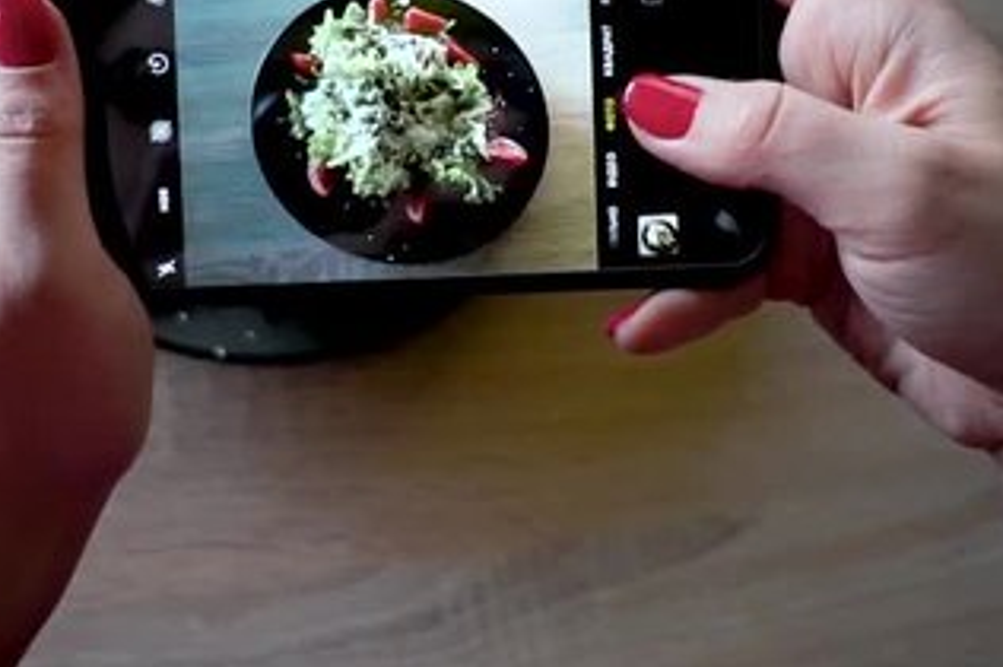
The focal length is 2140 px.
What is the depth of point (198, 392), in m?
0.509
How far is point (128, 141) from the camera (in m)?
0.458
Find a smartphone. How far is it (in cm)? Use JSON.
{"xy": [411, 115], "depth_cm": 45.9}
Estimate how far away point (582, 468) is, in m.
0.517
